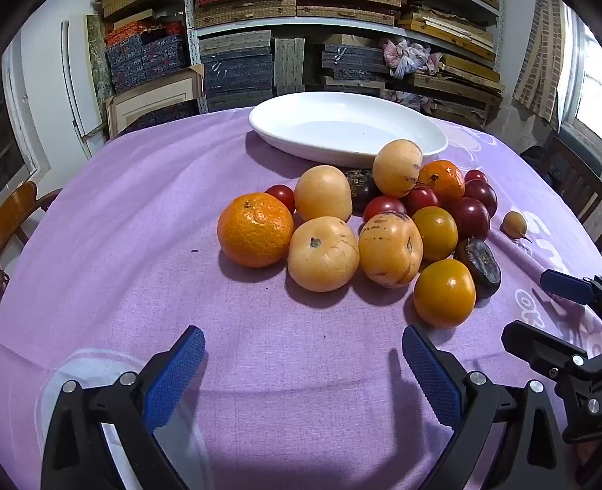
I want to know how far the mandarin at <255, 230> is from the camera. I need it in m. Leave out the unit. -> 0.13
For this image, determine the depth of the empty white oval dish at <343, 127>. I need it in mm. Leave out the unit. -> 316
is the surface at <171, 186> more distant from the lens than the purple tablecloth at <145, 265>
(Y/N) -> Y
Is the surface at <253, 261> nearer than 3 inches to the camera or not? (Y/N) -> N
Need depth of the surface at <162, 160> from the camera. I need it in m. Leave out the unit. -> 0.27
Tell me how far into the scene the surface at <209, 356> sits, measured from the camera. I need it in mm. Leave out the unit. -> 117
